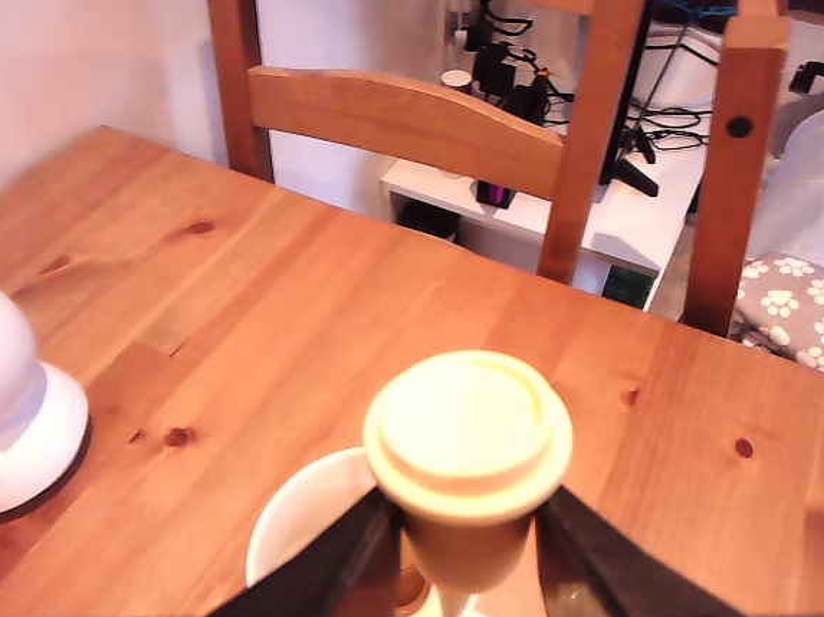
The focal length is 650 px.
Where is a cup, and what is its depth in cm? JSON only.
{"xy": [468, 435], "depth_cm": 10.0}
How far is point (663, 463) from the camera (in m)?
0.337
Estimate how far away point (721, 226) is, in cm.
36.6
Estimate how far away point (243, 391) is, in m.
0.365
